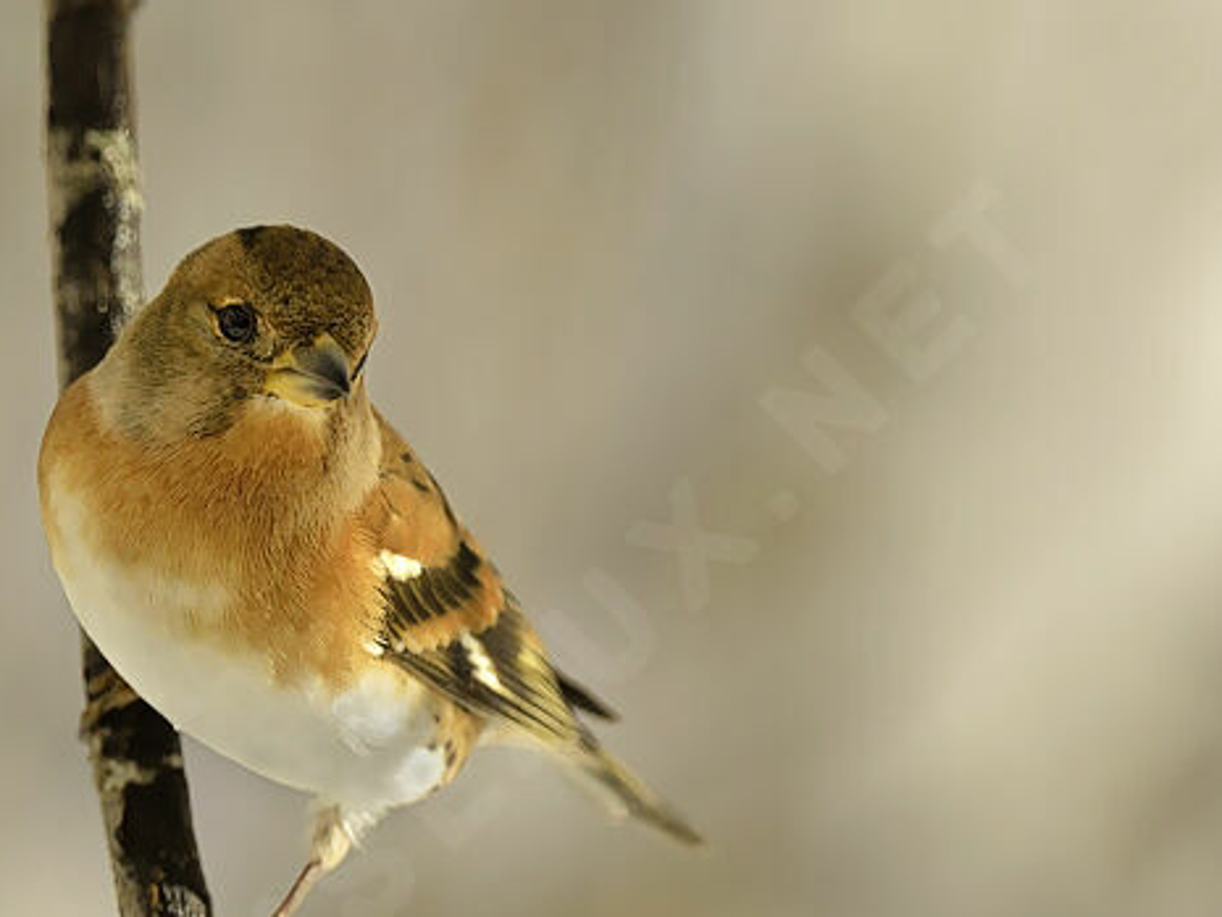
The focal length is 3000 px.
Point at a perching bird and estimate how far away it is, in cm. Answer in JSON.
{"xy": [290, 566], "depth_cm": 45.4}
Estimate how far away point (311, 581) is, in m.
0.46
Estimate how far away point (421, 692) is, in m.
0.49
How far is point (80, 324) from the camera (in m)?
0.43
